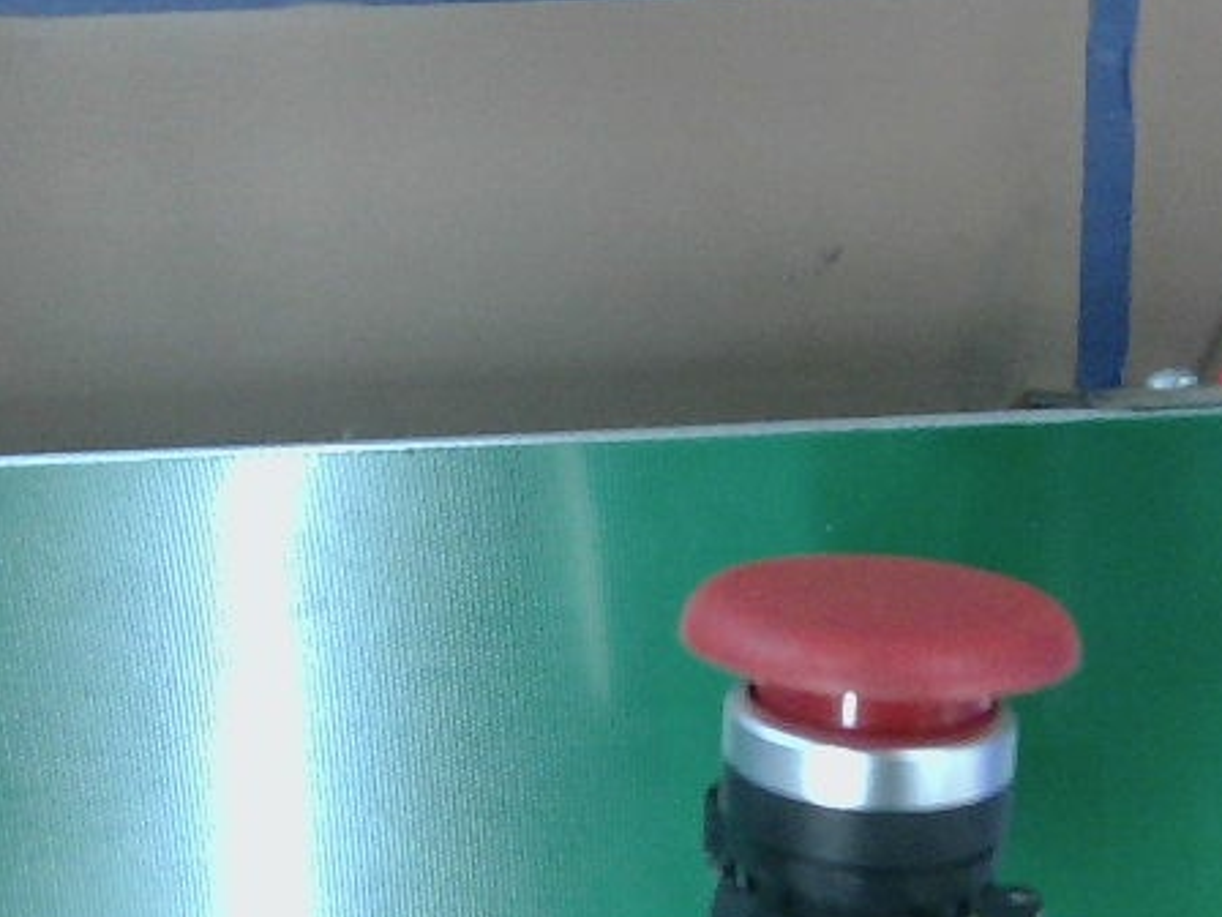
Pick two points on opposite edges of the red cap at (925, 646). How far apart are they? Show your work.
Real size ≈ 4.1 cm
Edges: (691, 646), (1078, 646)
Apparent size = 1078 − 691 = 387 px
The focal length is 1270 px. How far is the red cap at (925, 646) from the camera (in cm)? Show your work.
Depth = focal length × real size / apparent size = 1270 × 4.1 / 387 = 13.5 cm
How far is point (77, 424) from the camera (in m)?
0.28
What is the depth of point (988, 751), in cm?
12.9
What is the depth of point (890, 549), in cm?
20.1
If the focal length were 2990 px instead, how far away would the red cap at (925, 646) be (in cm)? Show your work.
Depth = focal length × real size / apparent size = 2990 × 4.1 / 387 = 31.7 cm
